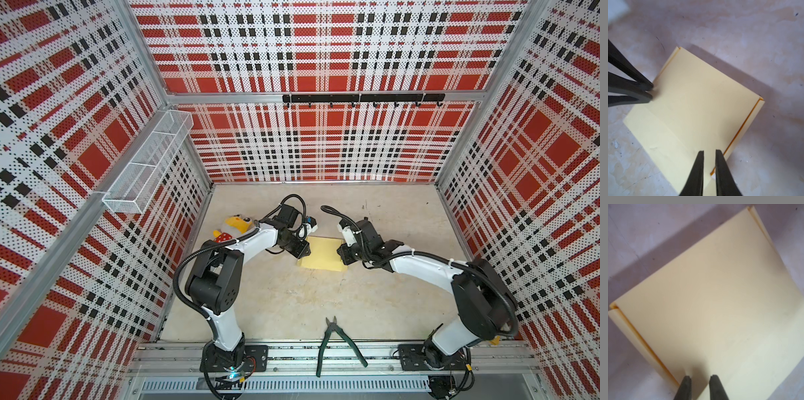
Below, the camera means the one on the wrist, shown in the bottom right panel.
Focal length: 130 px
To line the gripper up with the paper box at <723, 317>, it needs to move 0.8 inches to the right.
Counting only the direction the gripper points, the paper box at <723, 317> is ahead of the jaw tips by 1.2 inches.
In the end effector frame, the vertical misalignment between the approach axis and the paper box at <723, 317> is 1.4 inches up.
